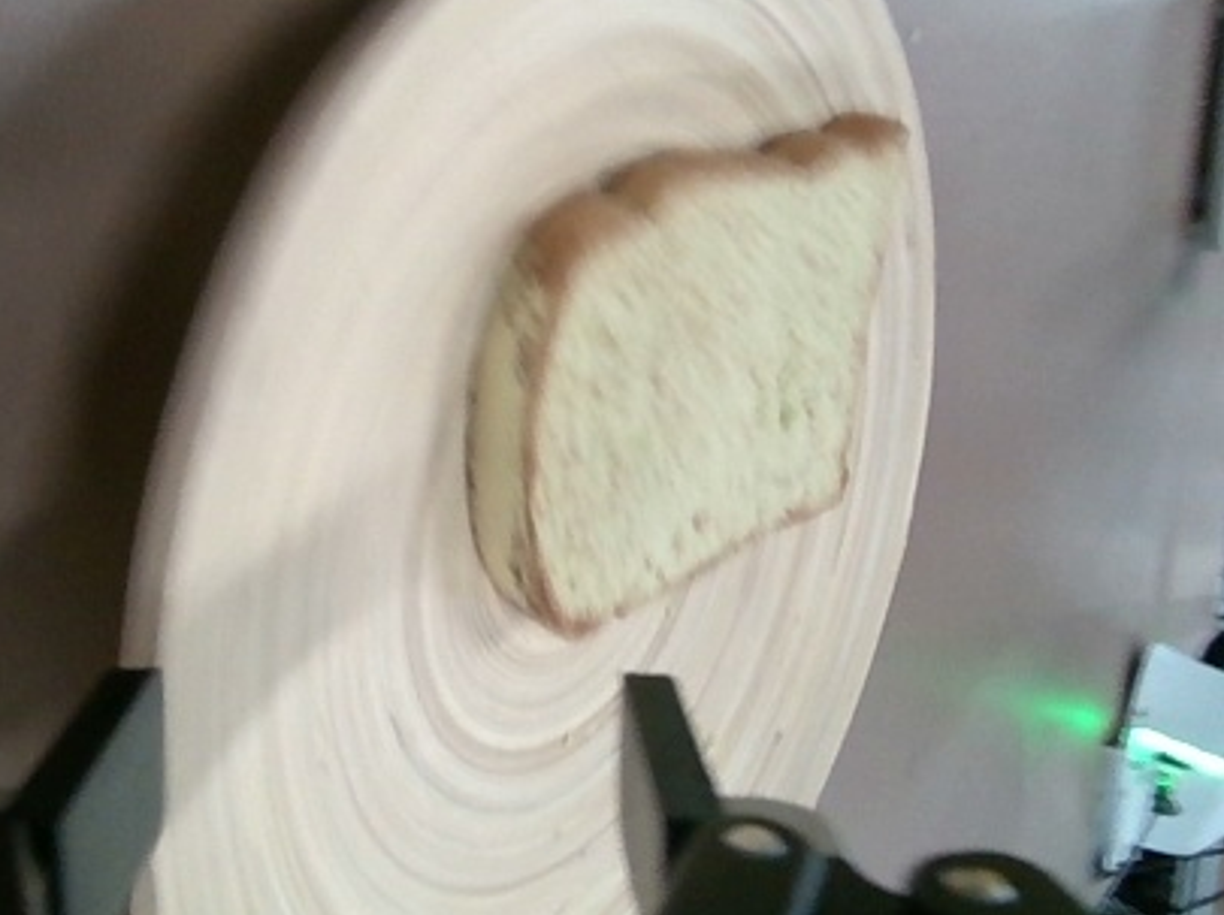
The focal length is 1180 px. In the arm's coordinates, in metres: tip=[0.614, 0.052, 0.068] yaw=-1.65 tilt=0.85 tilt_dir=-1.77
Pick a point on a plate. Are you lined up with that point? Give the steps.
Plate: at (388, 859)
Where the gripper would land if it went straight down: (222, 690)
Error right in the image ≈ 0.052 m
Error up in the image ≈ -0.065 m
Image right, in the arm's axes = (cos(yaw), sin(yaw)) = (cos(-1.65), sin(-1.65)) = (-0.079, -0.997)
Image up, in the arm's axes = (-sin(yaw), cos(yaw)) = (0.997, -0.079)
Move = error right * image right + error up * image up = 0.052 * (-0.079, -0.997) + (-0.065) * (0.997, -0.079) = (-0.069, -0.047) m
Target = tip + move = (0.614, 0.052) + (-0.069, -0.047) = (0.545, 0.005) m
Distance to move = sqrt((-0.069)^2 + (-0.047)^2) = 0.083 m
Lined up (within 0.02 m)? 0.083 >= 0.02, so no
